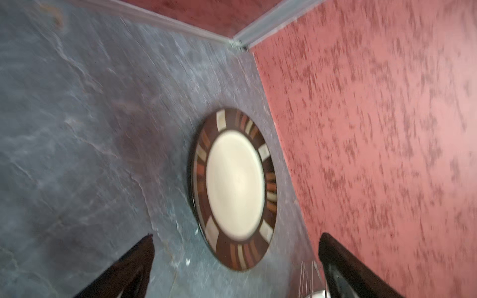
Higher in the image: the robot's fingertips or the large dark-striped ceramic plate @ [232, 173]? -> the large dark-striped ceramic plate @ [232, 173]
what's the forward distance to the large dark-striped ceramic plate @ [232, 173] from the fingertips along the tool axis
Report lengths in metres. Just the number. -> 0.15
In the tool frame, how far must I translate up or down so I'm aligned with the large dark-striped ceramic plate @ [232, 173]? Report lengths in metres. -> down 0.06
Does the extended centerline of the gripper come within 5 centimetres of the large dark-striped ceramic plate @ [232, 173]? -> no
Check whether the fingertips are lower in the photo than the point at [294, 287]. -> no
